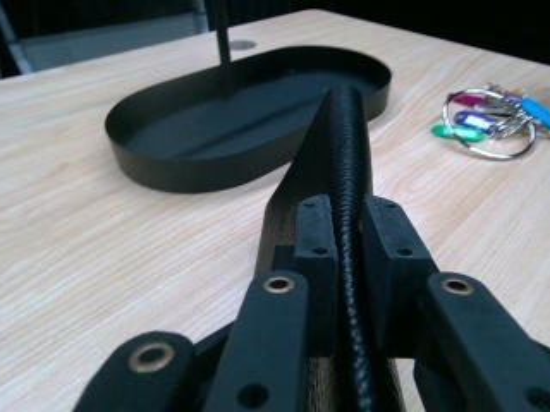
In this picture, how far from the camera is the spot at (181, 117)?
A) 21.6 centimeters
B) 38.2 centimeters
C) 67.5 centimeters
B
Checking: how far is the black oval tray @ (184, 172) from my camera right now?
A) 12.9 centimeters
B) 6.0 centimeters
C) 27.5 centimeters
D) 2.8 centimeters
C
Would you say the spot at (420, 203) sits under 10 centimeters away from the camera?
A) Yes
B) No
B
Which is more close to camera, the spot at (102, 64) or the spot at (67, 316)?
A) the spot at (102, 64)
B) the spot at (67, 316)
B
Which is the closer of the two, the spot at (543, 145) or the spot at (346, 40)?
A) the spot at (346, 40)
B) the spot at (543, 145)
B
